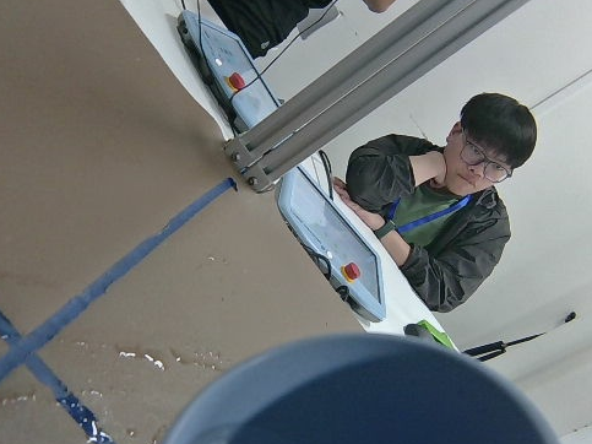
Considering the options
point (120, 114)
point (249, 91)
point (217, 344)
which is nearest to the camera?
point (217, 344)

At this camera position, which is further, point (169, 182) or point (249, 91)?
point (249, 91)

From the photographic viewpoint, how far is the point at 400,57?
0.561 meters

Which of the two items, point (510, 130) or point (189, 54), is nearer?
point (189, 54)

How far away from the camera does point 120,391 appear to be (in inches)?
13.03

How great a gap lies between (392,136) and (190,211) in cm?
109.5

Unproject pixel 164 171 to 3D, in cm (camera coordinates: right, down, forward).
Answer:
(-11.8, -4.6, 51.2)

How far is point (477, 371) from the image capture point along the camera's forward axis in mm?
194

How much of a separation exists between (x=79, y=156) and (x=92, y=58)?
0.141 meters

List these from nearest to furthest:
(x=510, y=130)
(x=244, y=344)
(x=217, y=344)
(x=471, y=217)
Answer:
(x=217, y=344) → (x=244, y=344) → (x=510, y=130) → (x=471, y=217)

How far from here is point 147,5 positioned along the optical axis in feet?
3.220

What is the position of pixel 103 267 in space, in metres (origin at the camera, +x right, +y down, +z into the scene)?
(-0.128, 0.031, 0.378)

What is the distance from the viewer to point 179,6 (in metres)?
1.119

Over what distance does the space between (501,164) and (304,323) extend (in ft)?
3.084

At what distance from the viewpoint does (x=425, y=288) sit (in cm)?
138.8

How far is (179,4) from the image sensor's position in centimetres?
112.3

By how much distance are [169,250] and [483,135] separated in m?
1.050

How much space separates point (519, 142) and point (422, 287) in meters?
0.406

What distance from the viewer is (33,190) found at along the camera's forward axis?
364mm

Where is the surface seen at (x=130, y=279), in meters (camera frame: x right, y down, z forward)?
(-0.115, 0.040, 0.394)

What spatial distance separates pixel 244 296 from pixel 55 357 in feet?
0.715

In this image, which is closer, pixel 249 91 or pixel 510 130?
pixel 249 91

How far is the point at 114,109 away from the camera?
50.1 cm
